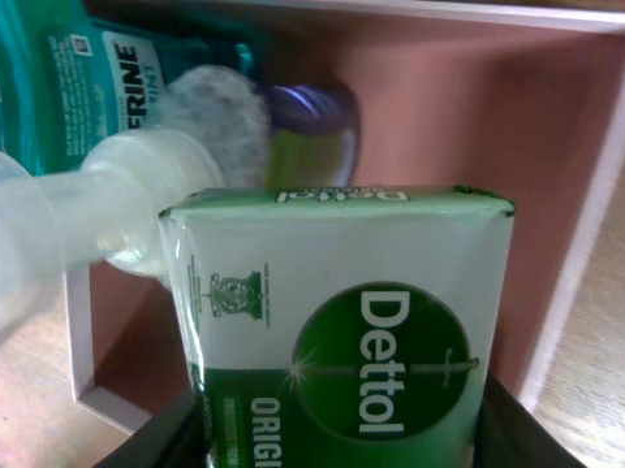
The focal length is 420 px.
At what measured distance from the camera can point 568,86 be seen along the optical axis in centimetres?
17.3

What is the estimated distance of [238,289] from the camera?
0.065 m

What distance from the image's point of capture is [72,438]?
0.394m

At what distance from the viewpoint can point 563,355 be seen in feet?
0.653

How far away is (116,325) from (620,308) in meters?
0.246

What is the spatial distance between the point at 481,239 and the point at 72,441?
17.94 inches

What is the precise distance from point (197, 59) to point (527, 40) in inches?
5.68

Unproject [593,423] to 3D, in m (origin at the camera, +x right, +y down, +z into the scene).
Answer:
(0.136, 0.092, 0.200)

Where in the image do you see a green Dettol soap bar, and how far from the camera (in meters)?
(353, 351), 0.066 meters

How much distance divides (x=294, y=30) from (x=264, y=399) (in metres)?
0.192

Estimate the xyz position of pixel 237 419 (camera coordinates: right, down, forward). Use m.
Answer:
(-0.012, 0.031, 0.070)

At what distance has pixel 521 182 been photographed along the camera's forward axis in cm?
18.9

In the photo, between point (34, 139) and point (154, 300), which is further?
point (154, 300)

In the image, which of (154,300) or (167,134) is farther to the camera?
(154,300)

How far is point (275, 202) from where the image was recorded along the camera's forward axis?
0.066m

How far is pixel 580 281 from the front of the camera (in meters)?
0.189

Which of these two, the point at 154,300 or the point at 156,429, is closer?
the point at 156,429

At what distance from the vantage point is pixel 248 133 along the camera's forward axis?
129 millimetres
